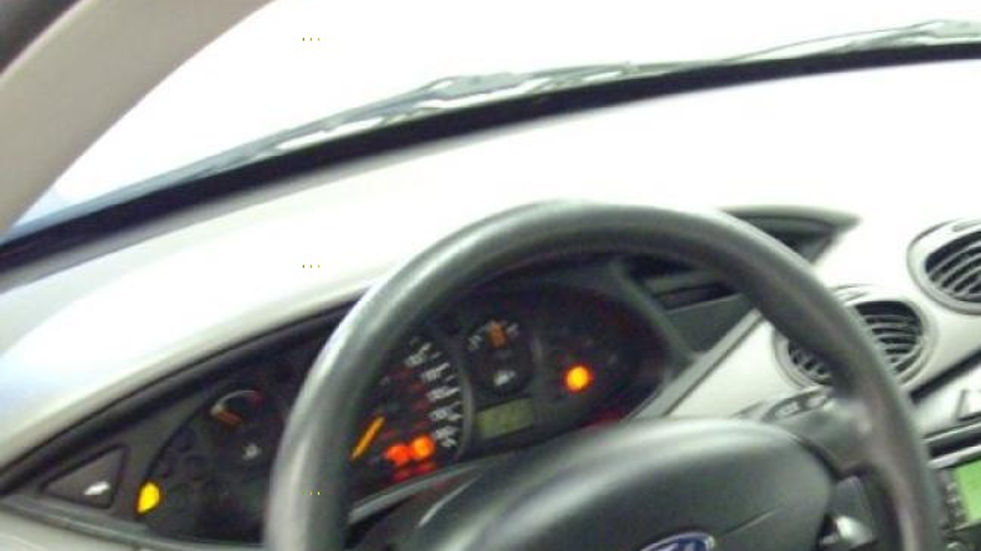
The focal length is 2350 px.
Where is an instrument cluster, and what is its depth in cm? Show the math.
Pixel: (407, 407)
Opposite edges: (133, 486), (654, 333)
Size in pixels = sqrt((654 - 133)^2 + (486 - 333)^2) = 543 px
True size ≈ 32.1 cm
Distance = focal length * true size / size in pixels = 2350 * 32.1 / 543 = 138.9 cm
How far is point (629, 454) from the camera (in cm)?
123.1
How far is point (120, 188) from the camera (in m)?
1.44
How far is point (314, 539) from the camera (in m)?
1.13
